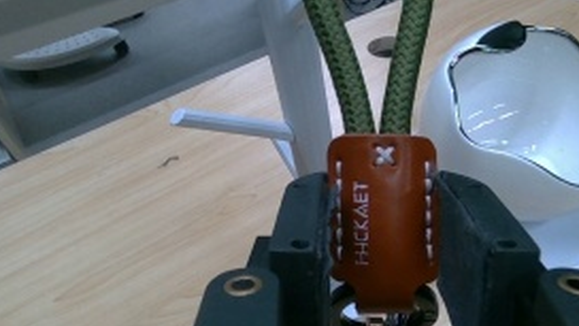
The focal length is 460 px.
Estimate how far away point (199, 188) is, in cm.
37.8
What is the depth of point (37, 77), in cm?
183.5
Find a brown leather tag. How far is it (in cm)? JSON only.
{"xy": [382, 165], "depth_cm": 9.4}
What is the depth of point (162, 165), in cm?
40.2
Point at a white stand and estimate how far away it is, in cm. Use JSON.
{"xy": [301, 137], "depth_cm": 20.3}
